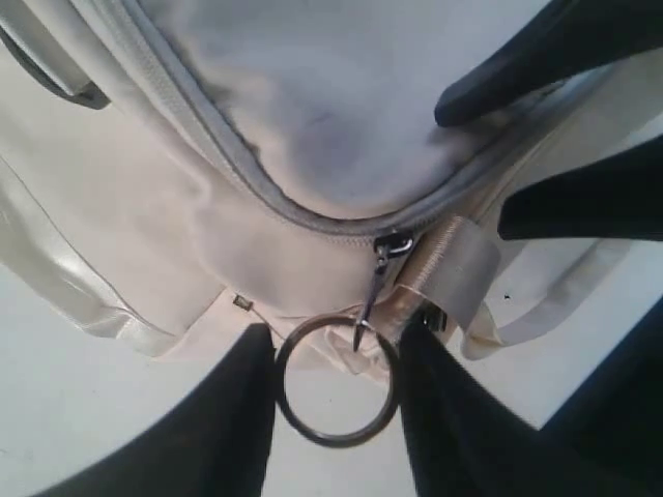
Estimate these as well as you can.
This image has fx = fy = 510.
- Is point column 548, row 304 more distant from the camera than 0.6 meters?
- No.
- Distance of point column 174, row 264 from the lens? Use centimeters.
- About 30.5 centimeters from the camera.
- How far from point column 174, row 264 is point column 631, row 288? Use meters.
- Close to 0.304 meters.
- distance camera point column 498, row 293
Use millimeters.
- 342 millimeters.
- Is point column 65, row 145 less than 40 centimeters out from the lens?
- Yes.
